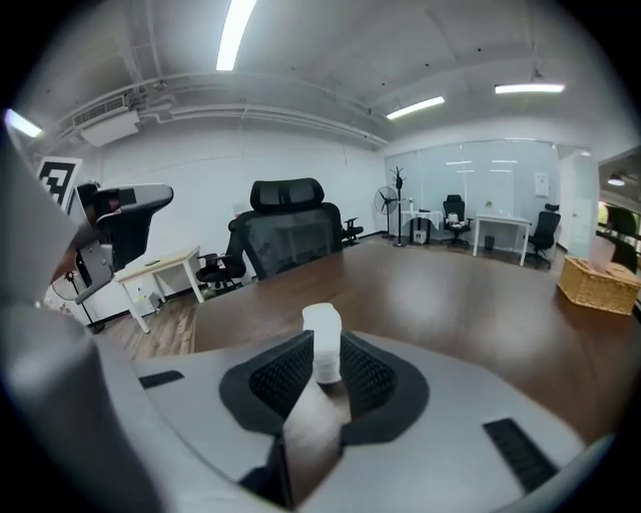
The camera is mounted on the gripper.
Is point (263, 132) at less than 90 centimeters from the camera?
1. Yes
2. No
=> 2. No
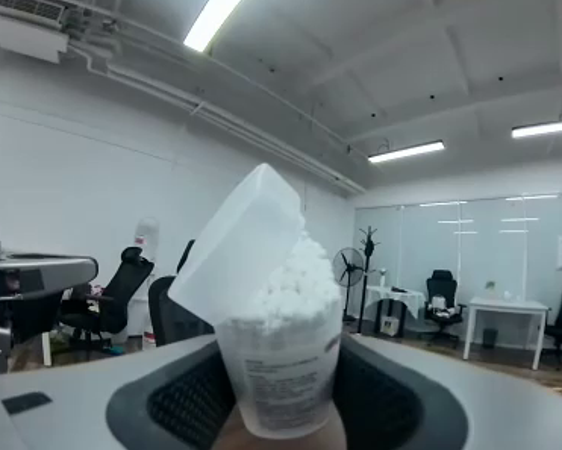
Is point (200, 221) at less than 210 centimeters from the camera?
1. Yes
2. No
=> 2. No
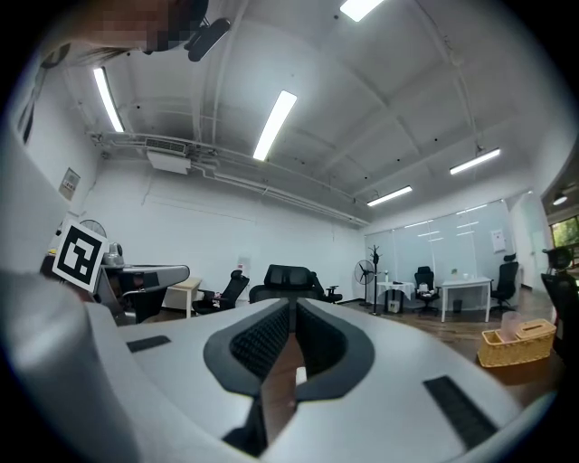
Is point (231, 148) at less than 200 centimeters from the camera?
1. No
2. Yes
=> 1. No
